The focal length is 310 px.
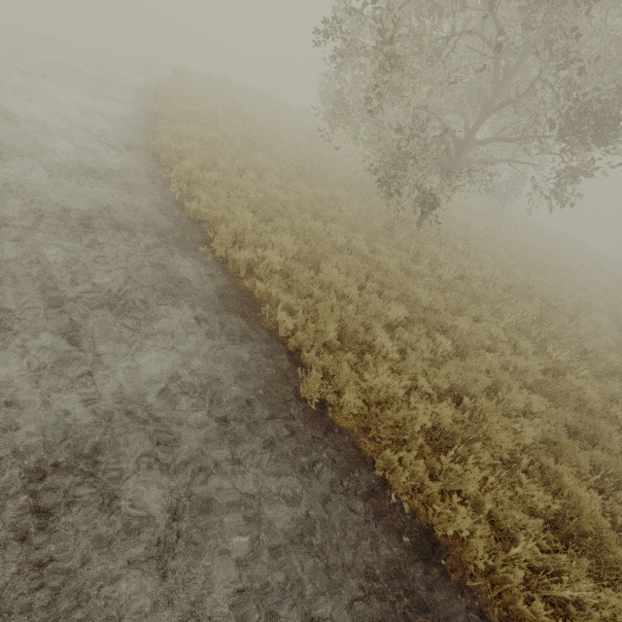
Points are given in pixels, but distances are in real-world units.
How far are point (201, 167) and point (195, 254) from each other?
403 centimetres

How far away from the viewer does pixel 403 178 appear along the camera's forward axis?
9.51m

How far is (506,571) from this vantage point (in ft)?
11.9

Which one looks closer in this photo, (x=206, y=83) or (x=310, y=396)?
(x=310, y=396)

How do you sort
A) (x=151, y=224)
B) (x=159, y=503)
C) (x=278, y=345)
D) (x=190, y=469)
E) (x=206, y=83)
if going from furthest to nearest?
(x=206, y=83) > (x=151, y=224) > (x=278, y=345) > (x=190, y=469) > (x=159, y=503)

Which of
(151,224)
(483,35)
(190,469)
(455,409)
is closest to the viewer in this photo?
(190,469)

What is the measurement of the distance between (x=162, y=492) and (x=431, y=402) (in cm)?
433

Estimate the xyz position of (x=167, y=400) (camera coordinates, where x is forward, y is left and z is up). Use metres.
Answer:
(3.83, 1.77, -1.11)

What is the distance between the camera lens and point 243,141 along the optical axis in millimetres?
12430

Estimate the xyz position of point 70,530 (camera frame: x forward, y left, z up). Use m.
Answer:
(2.68, 2.07, -1.89)

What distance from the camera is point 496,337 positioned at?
8609mm

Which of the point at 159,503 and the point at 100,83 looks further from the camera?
the point at 100,83

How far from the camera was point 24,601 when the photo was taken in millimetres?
2307

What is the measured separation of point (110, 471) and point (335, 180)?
42.4ft

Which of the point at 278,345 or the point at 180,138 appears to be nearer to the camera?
the point at 278,345

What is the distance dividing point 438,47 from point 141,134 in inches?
348

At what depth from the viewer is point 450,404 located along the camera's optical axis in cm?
550

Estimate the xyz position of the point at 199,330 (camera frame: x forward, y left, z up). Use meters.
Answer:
(4.83, 1.73, -0.31)

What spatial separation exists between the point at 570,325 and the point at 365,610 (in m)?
11.2

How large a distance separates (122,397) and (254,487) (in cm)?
185

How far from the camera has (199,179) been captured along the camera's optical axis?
27.8 ft

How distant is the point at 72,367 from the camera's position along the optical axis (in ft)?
12.1

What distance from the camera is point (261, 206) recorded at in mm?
8664
